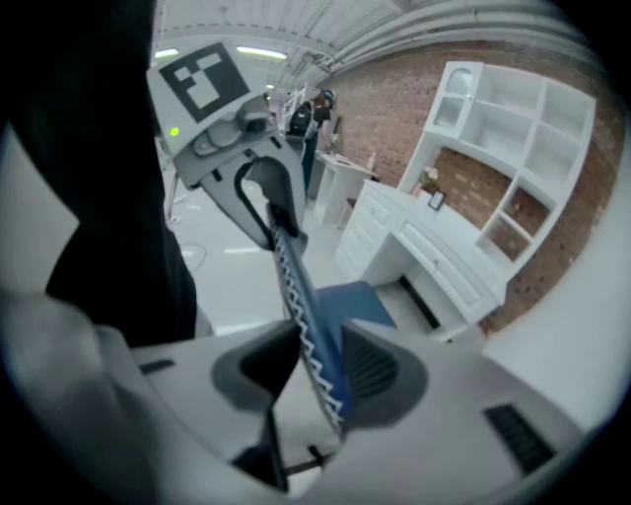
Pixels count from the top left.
point (228, 321) depth (from camera) = 73.9 cm.
farthest of point (439, 298) and point (443, 231) = Point (439, 298).
measured distance point (200, 233) to point (228, 321) = 92.3 cm.
point (260, 203) camera range = 172.7 cm.
point (439, 298) to point (353, 231) straight line = 95.9 cm.
